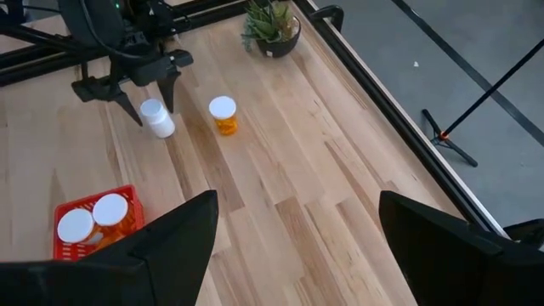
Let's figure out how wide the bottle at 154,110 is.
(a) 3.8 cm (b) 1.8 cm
a
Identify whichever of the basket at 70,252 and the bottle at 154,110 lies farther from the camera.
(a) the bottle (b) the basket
a
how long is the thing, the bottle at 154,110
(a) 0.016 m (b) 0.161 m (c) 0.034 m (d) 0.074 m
d
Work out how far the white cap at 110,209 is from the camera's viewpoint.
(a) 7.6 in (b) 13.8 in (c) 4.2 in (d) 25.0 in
b
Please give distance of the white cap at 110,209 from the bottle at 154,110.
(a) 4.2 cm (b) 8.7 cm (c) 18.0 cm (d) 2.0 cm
c
